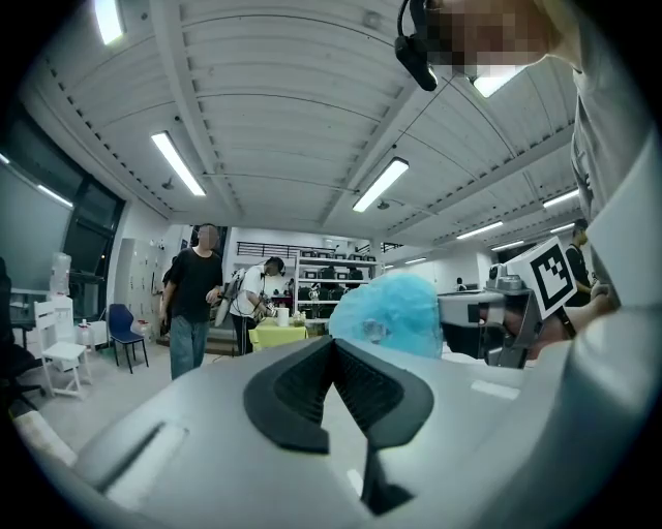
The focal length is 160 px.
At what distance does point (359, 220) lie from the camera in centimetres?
378.1

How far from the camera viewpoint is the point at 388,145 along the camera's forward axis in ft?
5.18

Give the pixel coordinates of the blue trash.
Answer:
[389,316]

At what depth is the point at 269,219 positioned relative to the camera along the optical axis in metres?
3.49

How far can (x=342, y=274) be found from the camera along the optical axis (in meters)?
3.37

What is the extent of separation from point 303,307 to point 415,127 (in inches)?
132.55

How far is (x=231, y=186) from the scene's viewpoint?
7.638ft

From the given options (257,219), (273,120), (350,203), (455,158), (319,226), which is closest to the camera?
(273,120)

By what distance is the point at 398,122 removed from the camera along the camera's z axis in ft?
3.71

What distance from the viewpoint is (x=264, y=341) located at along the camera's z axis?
164.2cm

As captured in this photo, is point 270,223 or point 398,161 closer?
point 398,161

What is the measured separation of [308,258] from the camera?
315.3 centimetres

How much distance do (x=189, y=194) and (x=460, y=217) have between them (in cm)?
610.3

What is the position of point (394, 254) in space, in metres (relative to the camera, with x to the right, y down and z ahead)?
(2.736, -0.243, 6.167)

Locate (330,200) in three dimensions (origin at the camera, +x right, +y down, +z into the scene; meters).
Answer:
(0.036, -1.173, 2.940)

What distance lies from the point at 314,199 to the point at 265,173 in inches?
42.33

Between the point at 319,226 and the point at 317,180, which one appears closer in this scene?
the point at 317,180

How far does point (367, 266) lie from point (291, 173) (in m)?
2.62
